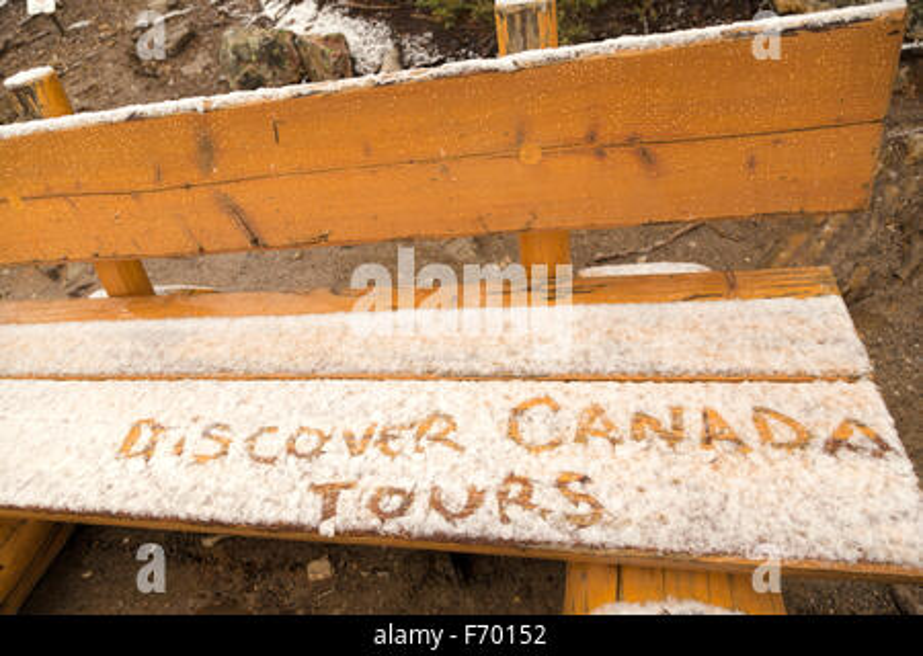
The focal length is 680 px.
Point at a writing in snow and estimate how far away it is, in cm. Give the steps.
Position in the image: (517, 433)
Edge pixels: (124, 458), (887, 445)
Size in pixels = √((887 - 124)² + (458 - 445)²) = 763 px
Physical size ≈ 74.2 cm
Distance = focal length · physical size / size in pixels = 680 · 74.2 / 763 = 66.1 cm
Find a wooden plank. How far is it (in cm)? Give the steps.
Position in the image: (124, 277)
Edge pixels: (97, 269), (152, 288)
Size in pixels = √((152 - 97)² + (288 - 269)²) = 58 px
Physical size ≈ 8.8 cm
Distance = focal length · physical size / size in pixels = 680 · 8.8 / 58 = 103.2 cm
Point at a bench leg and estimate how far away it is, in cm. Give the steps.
Position in the image: (661, 587)
Edge pixels: (567, 583), (780, 595)
Size in pixels = √((780 - 567)² + (595 - 583)²) = 213 px
Physical size ≈ 18.8 cm
Distance = focal length · physical size / size in pixels = 680 · 18.8 / 213 = 60.0 cm
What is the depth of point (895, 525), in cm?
54.8
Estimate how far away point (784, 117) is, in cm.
69.1
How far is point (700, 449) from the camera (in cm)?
62.4
